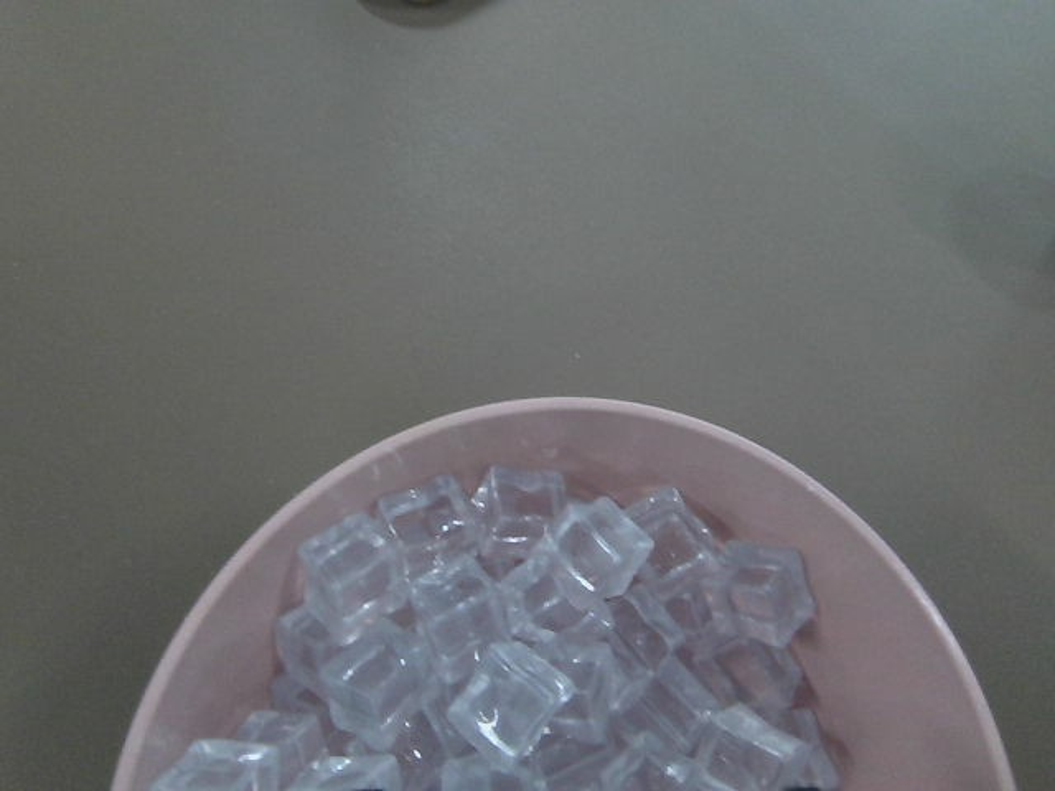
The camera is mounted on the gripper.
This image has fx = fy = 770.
The ice near (511, 699): how wide? Answer in cm. Number only.

2.3

